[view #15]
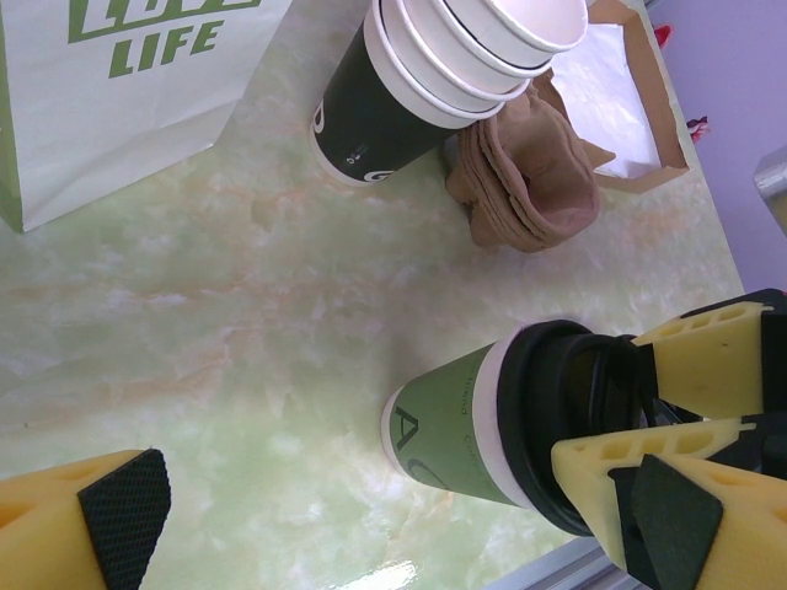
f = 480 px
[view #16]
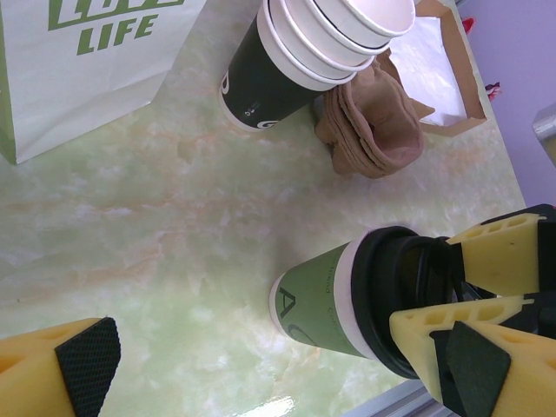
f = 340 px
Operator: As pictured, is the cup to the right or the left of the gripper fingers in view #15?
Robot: right
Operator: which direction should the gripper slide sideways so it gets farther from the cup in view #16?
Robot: left
